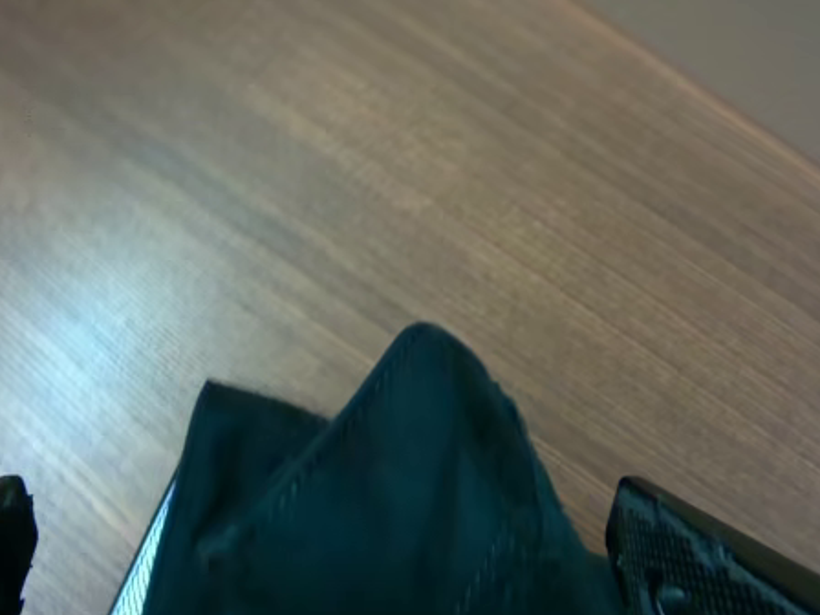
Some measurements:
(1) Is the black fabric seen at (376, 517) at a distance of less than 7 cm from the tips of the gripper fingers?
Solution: no
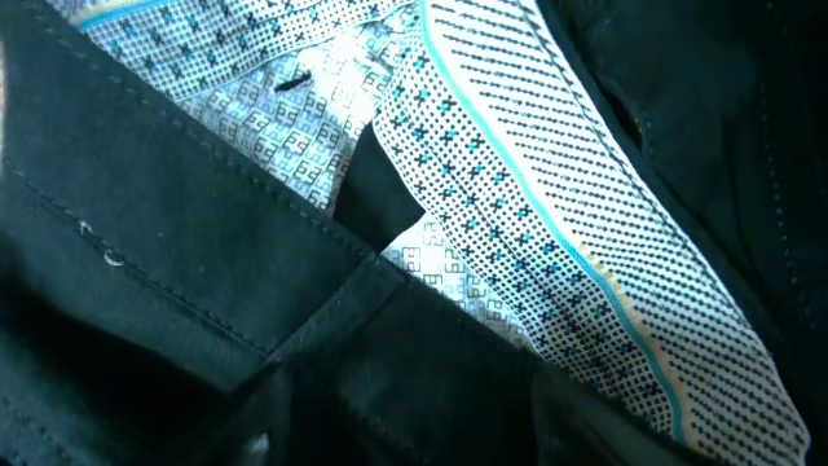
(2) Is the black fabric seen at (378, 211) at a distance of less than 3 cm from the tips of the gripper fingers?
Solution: no
